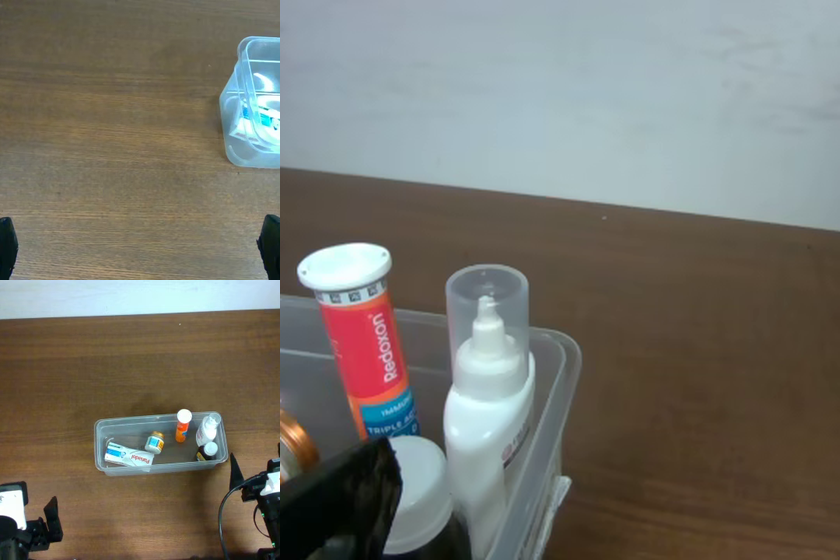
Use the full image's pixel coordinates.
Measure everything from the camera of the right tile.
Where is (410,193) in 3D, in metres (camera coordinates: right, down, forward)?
(-0.183, -0.108, 0.665)

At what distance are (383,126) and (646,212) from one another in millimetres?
348

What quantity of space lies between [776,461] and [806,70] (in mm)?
411

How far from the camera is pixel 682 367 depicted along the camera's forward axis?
36.9 cm

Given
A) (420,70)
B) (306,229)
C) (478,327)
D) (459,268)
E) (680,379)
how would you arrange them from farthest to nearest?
(420,70) → (306,229) → (459,268) → (680,379) → (478,327)

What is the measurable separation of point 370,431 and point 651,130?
17.82 inches

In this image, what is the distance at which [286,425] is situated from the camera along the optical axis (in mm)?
285

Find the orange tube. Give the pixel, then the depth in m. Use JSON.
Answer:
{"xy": [358, 346], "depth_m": 0.226}

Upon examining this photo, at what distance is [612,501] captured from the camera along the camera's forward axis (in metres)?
0.277

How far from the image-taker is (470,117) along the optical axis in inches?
24.98

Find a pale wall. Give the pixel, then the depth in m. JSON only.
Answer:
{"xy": [646, 93], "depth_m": 0.561}

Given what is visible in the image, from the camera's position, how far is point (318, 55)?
65.2 centimetres

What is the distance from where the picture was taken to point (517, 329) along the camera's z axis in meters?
0.204

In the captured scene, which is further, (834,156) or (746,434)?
(834,156)

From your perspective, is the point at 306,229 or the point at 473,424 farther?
the point at 306,229

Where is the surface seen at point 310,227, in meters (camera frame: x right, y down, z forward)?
(-0.263, -0.056, 0.586)

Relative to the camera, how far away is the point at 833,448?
0.297 meters

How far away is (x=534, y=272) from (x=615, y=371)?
158 mm

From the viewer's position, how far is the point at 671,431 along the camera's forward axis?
0.316 metres
